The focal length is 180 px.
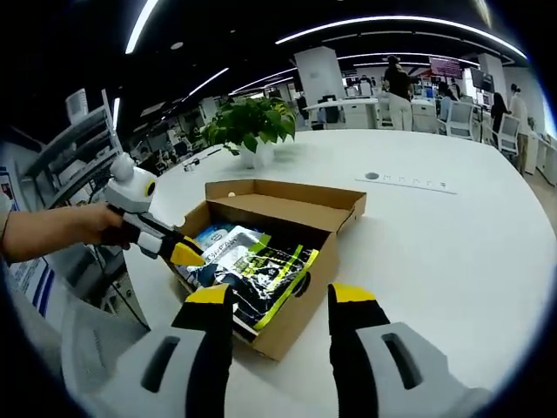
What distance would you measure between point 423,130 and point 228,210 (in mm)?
2960

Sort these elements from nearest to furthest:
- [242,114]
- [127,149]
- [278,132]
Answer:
[242,114] < [278,132] < [127,149]

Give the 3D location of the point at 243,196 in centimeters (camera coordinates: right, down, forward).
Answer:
(-8.9, -2.3, 44.6)

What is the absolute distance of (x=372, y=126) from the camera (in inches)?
107.33

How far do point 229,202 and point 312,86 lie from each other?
19.263ft

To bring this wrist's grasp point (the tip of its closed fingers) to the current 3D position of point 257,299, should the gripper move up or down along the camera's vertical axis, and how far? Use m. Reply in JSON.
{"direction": "down", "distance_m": 0.046}

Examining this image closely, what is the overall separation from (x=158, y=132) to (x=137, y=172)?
6818 millimetres

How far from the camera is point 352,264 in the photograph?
0.26 m

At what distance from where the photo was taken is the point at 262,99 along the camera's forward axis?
0.61 m

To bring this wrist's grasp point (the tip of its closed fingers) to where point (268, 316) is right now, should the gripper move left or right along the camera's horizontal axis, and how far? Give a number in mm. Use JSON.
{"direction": "left", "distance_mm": 22}

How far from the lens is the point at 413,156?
0.49m

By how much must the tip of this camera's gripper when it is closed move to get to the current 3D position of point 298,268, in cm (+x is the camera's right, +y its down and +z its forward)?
(1.0, 1.7, 7.6)

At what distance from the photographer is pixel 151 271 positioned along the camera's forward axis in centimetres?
35.6

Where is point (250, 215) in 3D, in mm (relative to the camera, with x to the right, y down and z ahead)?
(-48, 16, 297)

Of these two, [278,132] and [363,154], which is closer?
[363,154]

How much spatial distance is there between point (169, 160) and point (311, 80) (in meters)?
5.06

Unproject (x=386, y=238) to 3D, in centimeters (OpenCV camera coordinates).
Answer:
(18.6, 5.6, 27.7)

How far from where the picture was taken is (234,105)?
1.823 feet

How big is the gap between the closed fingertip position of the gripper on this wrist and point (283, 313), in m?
0.04

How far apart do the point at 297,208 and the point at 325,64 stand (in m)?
5.88

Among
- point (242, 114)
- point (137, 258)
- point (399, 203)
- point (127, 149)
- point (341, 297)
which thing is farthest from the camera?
point (127, 149)

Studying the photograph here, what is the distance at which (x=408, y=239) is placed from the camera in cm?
25.6

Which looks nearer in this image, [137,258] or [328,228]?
[328,228]

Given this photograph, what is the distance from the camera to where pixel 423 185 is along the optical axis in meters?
0.36

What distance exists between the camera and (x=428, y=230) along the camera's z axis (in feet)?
0.83

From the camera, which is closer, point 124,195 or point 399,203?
point 124,195

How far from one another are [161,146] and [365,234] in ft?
22.46
